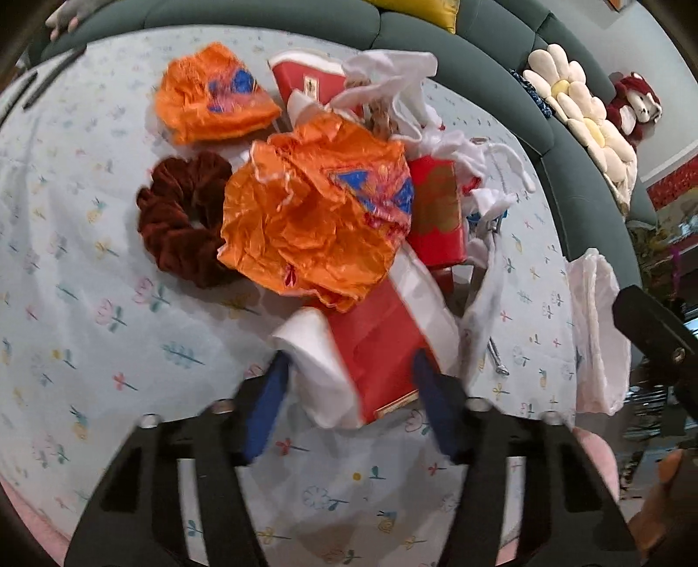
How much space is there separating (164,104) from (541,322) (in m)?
0.393

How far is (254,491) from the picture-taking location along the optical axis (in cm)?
10.6

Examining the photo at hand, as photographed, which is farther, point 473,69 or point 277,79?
point 473,69

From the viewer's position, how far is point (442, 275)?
16.2cm

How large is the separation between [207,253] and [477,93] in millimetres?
831

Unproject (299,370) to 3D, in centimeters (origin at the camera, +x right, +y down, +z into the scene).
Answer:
(-2.0, 3.6, 10.4)

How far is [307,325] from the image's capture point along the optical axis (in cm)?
10.4

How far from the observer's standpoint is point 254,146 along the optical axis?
0.109m

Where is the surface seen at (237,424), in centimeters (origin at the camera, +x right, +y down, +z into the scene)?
(-3.4, 4.2, 6.7)

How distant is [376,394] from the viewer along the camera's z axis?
111mm

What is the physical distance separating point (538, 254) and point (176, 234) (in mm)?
325

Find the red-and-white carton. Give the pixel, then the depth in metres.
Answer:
(371, 349), 0.117 metres

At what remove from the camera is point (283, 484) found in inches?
4.42

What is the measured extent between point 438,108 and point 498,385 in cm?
31.4

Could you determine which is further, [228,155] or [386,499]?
[228,155]

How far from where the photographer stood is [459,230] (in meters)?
0.141

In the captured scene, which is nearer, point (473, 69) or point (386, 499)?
point (386, 499)

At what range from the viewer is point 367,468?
0.425 ft
